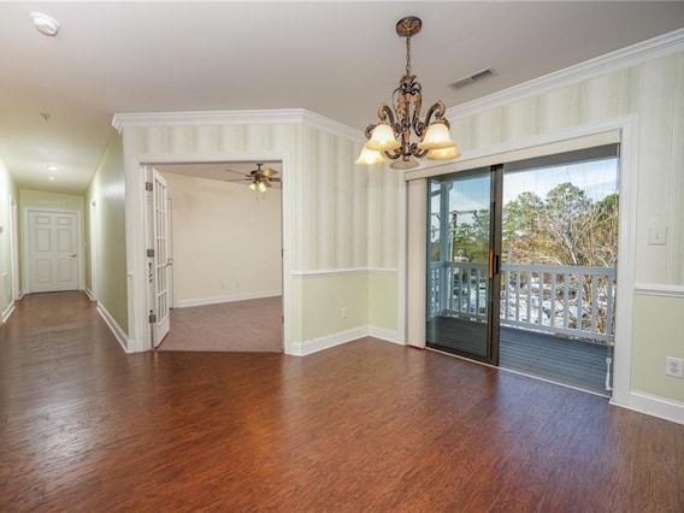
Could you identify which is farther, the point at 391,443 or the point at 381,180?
the point at 381,180

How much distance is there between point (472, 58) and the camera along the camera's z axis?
2.41m

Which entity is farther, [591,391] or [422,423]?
[591,391]

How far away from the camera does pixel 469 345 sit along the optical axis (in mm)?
3434

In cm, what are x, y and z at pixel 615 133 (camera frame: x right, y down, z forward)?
(192, -87, 245)

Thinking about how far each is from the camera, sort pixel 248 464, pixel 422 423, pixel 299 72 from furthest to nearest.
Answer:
1. pixel 299 72
2. pixel 422 423
3. pixel 248 464

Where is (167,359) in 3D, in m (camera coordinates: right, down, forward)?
(-1.72, 1.01, 3.23)

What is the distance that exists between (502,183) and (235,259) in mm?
5299

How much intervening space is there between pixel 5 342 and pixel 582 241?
6911mm

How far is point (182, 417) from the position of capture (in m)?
2.16

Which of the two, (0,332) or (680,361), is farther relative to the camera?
(0,332)

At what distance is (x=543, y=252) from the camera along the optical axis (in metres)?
4.48

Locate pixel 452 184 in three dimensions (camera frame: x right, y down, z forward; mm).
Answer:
(1129, -740, 3517)

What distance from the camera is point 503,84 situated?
9.19ft

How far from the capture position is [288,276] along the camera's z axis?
343 cm

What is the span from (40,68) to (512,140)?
3715mm

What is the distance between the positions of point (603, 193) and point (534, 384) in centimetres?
258

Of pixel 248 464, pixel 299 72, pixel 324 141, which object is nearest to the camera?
pixel 248 464

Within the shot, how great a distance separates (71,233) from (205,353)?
7.06m

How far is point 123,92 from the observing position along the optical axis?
9.01 ft

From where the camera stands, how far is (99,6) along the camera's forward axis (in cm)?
178

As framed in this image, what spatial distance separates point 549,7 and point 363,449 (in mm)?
2668

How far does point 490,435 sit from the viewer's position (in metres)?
2.05
